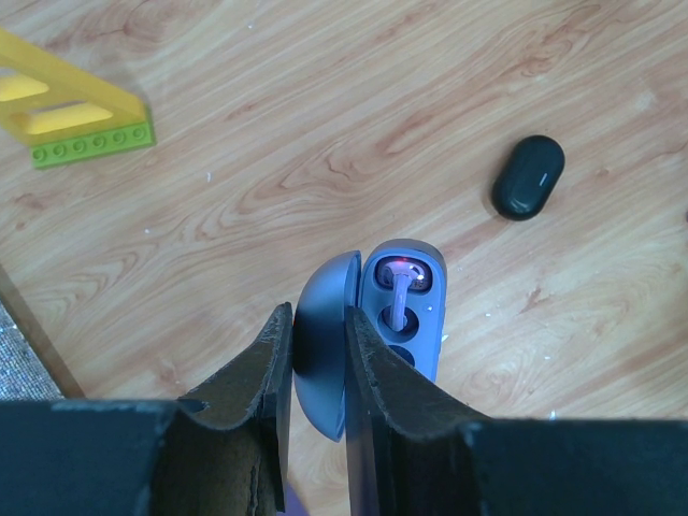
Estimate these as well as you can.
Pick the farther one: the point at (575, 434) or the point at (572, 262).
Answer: The point at (572, 262)
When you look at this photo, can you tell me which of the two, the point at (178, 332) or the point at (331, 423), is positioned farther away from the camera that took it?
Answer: The point at (178, 332)
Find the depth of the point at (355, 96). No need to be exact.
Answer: About 37cm
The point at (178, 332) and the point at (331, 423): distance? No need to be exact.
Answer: About 24cm
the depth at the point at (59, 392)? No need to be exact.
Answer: About 33cm
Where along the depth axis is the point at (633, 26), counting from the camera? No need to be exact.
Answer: About 37cm
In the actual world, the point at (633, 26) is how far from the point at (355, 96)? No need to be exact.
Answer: About 23cm
